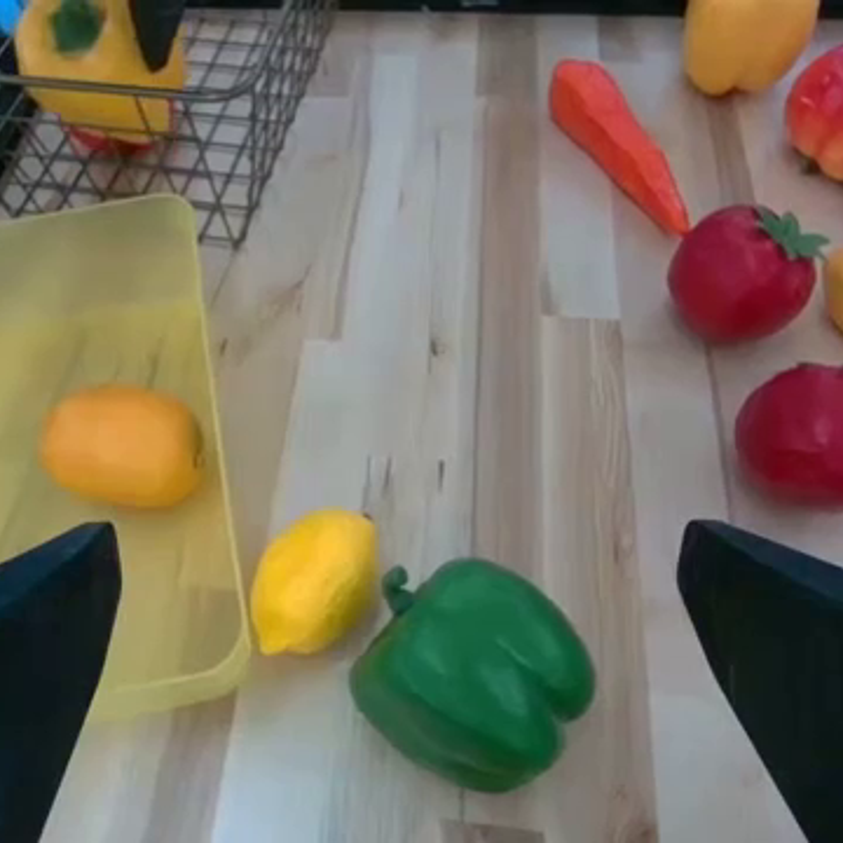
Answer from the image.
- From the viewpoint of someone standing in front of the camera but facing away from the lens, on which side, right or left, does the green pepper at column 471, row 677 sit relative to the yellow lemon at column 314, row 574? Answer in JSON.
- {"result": "right"}
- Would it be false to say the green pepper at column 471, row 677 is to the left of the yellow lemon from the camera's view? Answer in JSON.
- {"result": "yes"}
